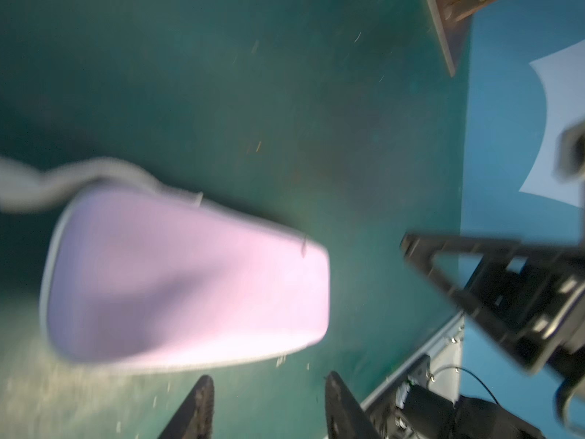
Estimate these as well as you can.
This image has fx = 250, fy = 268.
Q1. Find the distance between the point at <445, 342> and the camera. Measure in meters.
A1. 0.516 metres.

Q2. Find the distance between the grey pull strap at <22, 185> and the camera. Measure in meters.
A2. 0.108 metres.

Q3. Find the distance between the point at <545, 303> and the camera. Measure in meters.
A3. 0.142 metres.

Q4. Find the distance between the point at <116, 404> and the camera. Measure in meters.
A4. 0.138 metres.

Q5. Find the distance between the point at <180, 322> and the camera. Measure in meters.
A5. 0.118 metres.

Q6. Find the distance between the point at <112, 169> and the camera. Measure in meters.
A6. 0.133 metres.

